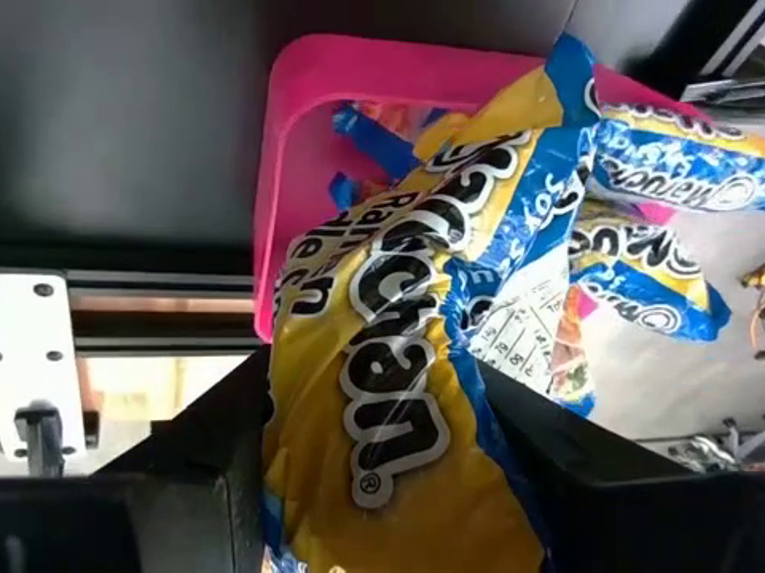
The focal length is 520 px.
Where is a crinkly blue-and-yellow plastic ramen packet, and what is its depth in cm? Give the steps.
Pixel: (682, 161)
Endpoints: (689, 208), (701, 120)
Apparent size = sqrt((701 - 689)**2 + (208 - 120)**2) = 89 px
Physical size ~ 3.1 cm
Distance from the camera = focal length * physical size / apparent size = 520 * 3.1 / 89 = 18.1 cm
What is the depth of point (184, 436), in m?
0.067
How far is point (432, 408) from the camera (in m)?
0.073
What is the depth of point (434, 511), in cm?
6.7
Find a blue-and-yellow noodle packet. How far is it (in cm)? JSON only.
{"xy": [396, 495], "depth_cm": 6.9}
